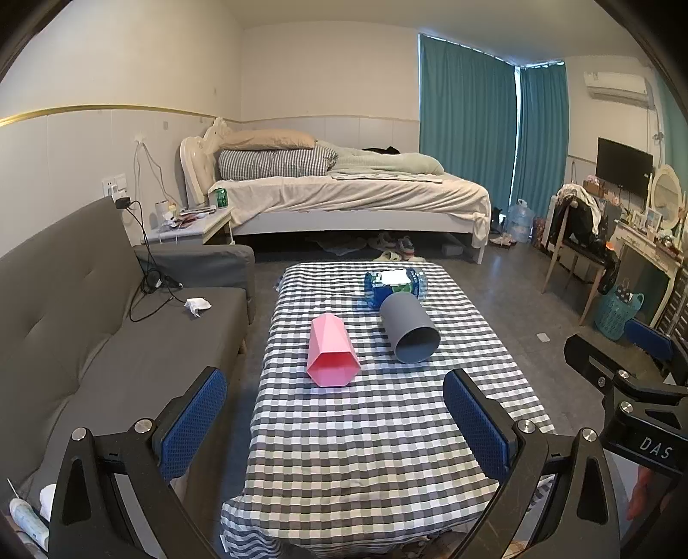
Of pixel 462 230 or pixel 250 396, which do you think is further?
pixel 462 230

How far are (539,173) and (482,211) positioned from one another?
2.092 metres

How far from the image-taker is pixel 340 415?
29.0 centimetres

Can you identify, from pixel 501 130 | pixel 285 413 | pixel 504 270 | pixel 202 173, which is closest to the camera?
pixel 285 413

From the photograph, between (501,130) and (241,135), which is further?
(501,130)

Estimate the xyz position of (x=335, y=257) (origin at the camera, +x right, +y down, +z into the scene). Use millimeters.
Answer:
(-63, -160, 1931)

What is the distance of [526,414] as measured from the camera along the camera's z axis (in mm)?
267

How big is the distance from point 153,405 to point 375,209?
5.161ft

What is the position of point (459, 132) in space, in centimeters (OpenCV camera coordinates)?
(150.9, -193.3, 283.5)

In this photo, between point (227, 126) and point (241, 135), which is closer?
point (241, 135)

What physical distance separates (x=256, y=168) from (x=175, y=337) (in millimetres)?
1360

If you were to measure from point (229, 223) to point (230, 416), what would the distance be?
1.184m

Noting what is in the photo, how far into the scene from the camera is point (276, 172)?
1.672m

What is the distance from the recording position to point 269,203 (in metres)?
1.609

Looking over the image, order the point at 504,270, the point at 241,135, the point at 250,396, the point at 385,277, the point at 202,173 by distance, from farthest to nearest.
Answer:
the point at 504,270 > the point at 241,135 > the point at 202,173 > the point at 250,396 > the point at 385,277

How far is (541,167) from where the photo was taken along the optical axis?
2556mm

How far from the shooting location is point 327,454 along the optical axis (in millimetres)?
244

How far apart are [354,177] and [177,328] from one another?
54.76 inches

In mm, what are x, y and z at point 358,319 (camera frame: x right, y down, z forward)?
(25, 71, 461)

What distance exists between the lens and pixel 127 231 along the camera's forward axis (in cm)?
90.0

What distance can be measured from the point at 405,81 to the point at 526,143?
188.5cm

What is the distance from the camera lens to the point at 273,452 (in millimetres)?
239

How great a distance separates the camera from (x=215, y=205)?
155.7cm
